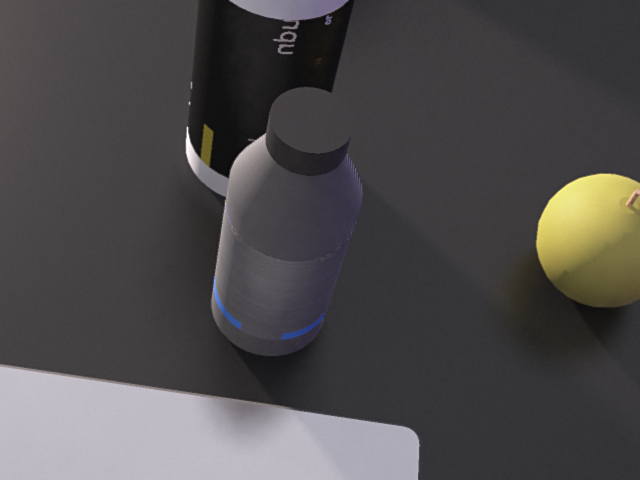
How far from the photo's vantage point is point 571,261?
0.481m

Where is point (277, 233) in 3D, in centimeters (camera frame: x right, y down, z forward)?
(-1.6, -0.2, 39.8)

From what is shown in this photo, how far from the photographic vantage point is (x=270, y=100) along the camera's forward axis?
45.7cm

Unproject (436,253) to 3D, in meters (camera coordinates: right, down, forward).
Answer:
(0.056, 0.006, 0.519)

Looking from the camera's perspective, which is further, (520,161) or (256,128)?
(520,161)

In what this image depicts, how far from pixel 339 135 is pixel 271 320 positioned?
0.333ft

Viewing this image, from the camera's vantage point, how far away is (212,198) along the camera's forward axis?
0.516 metres

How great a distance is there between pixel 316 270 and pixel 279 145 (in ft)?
0.209

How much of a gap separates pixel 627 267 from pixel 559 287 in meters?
0.036

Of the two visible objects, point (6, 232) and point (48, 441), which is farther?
point (6, 232)

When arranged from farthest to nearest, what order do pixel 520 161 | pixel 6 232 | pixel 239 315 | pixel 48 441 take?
pixel 520 161 > pixel 6 232 > pixel 239 315 > pixel 48 441

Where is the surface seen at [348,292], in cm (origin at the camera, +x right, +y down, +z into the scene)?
(1.3, 2.4, 49.9)

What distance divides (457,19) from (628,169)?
128mm

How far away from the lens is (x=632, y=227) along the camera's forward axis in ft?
1.554

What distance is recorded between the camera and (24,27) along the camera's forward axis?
21.92 inches

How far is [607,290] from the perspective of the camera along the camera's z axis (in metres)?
0.481

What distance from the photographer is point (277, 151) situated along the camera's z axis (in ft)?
1.248

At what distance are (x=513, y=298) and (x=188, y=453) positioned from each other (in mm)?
174

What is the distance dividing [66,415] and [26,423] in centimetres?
1.6

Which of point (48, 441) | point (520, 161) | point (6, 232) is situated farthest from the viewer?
point (520, 161)

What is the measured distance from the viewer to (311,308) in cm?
44.8

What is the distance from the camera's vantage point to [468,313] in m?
0.503
